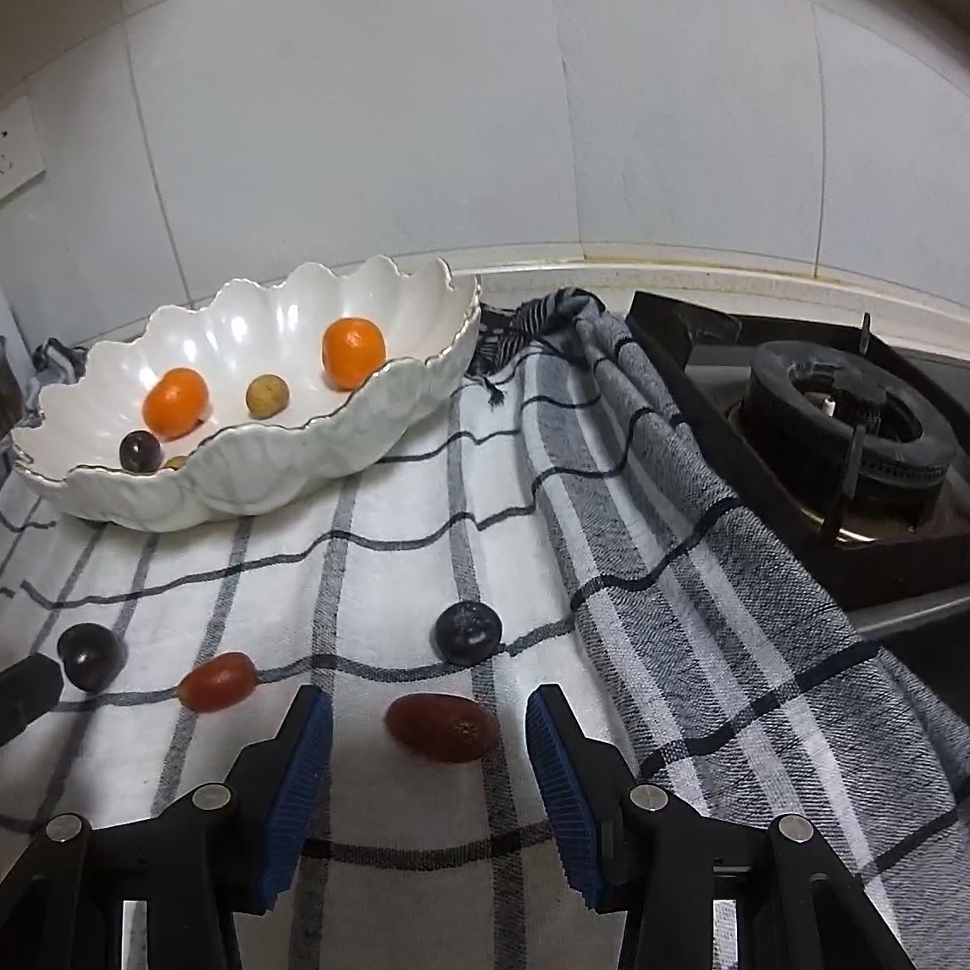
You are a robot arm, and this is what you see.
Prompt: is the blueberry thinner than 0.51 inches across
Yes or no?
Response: no

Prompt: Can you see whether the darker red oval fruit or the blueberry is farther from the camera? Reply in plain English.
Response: Of the darker red oval fruit and the blueberry, the more remote from the camera is the blueberry.

